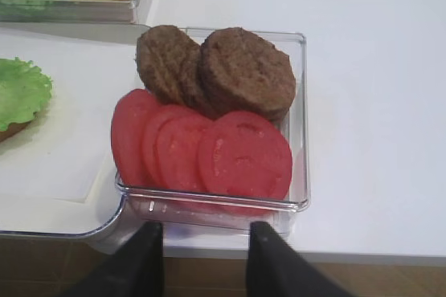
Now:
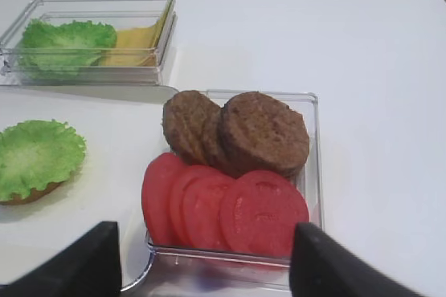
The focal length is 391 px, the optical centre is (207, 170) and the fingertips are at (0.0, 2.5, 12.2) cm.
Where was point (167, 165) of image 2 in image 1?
[140, 103]
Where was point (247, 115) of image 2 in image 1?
[229, 52]
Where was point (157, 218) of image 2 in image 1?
[129, 158]
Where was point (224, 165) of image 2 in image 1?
[203, 106]
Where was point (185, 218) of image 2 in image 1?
[159, 159]
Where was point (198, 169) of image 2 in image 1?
[175, 109]
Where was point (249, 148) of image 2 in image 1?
[231, 87]
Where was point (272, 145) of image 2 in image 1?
[255, 85]
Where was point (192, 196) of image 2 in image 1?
[167, 136]
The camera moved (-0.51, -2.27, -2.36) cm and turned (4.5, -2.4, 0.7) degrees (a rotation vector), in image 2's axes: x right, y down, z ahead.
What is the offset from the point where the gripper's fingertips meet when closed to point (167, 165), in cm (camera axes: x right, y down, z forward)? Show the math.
Same point in image 1: (140, 103)
Lens distortion: small
Without the rotation = (140, 103) rotated by (-4.5, 2.4, -0.7) degrees = (157, 135)
Disparity in y = 135 - 165 = -30 px
Pixels from centre = 135 - 170 = -35 px
Depth = (focal length * move down - pixels from centre * move ahead) / disparity = (391 * (-2.27) - (-35) * (-2.36)) / (-30) = (-887.57 - 82.6) / (-30) = -970.17 / (-30) = 32.3 cm
Right of the camera = (x - centre x) * depth / focal length = (167 - 207) * 32.3 / 391 = -3.3 cm
Down from the camera = (y - centre y) * depth / focal length = (165 - 170) * 32.3 / 391 = -0.4 cm
From the fingertips = (right, down, depth) - fingertips = (-3.3, -0.4, 32.3) - (0.0, 2.5, 12.2) = (-3.3, -2.9, 20.1) cm
Between the fingers? no
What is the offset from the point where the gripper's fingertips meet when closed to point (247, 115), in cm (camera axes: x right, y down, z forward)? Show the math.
Same point in image 1: (229, 52)
Lens distortion: small
Without the rotation = (229, 52) rotated by (-4.5, 2.4, -0.7) degrees = (244, 84)
Disparity in y = 84 - 115 = -31 px
Pixels from centre = 84 - 170 = -86 px
Depth = (focal length * move down - pixels from centre * move ahead) / disparity = (391 * (-2.27) - (-86) * (-2.36)) / (-31) = (-887.57 - 202.96) / (-31) = -1090.53 / (-31) = 35.2 cm
Right of the camera = (x - centre x) * depth / focal length = (247 - 207) * 35.2 / 391 = 3.6 cm
Down from the camera = (y - centre y) * depth / focal length = (115 - 170) * 35.2 / 391 = -5.0 cm
From the fingertips = (right, down, depth) - fingertips = (3.6, -5.0, 35.2) - (0.0, 2.5, 12.2) = (3.6, -7.5, 23.0) cm
Between the fingers? no
